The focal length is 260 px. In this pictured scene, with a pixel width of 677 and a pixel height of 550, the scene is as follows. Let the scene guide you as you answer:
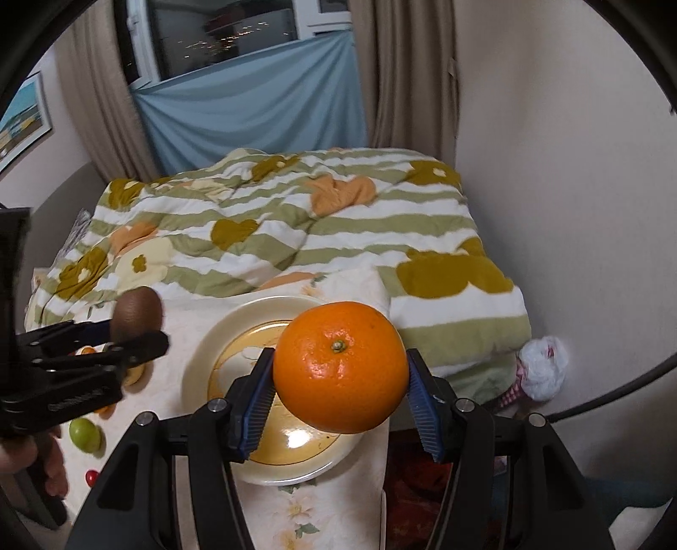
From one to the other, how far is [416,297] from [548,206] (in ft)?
1.50

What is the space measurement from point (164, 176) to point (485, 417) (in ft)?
6.28

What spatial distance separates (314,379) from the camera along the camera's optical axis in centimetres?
9.1

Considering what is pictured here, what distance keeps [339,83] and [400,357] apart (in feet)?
4.66

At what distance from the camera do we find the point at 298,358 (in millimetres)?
95

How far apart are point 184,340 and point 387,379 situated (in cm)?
31.0

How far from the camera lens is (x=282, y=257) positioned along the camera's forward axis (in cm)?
62.4

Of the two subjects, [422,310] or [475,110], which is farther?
[475,110]

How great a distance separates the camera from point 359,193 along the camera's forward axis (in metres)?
0.78

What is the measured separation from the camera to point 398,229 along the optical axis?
0.67 m

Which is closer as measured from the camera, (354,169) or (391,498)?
(391,498)

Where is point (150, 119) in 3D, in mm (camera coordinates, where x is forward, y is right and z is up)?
(1003, -1151, 1039)

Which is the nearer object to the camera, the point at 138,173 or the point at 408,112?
the point at 408,112

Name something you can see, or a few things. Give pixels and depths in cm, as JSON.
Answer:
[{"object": "orange", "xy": [341, 366], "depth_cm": 9.1}, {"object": "plate", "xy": [203, 360], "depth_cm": 25.5}, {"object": "quilt", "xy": [296, 237], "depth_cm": 67.8}, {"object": "cloth", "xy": [178, 322], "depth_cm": 32.1}]

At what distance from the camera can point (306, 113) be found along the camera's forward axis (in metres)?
1.15

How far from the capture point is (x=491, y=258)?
84.7cm

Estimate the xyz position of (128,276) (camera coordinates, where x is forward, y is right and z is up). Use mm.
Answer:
(662, -709, 45)

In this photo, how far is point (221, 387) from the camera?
0.25 metres
